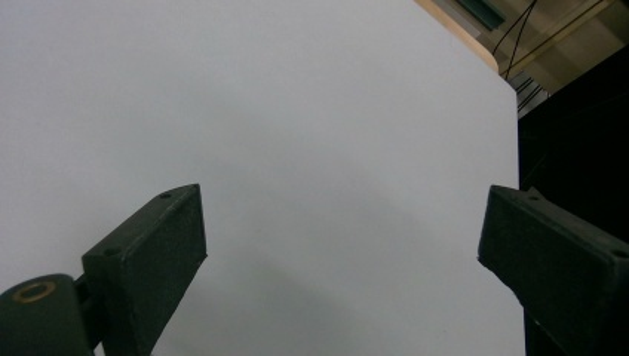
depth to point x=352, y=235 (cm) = 16
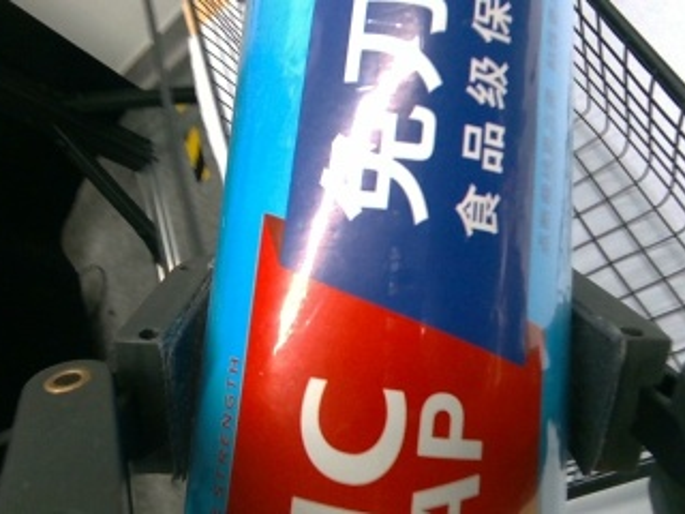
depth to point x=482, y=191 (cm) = 6
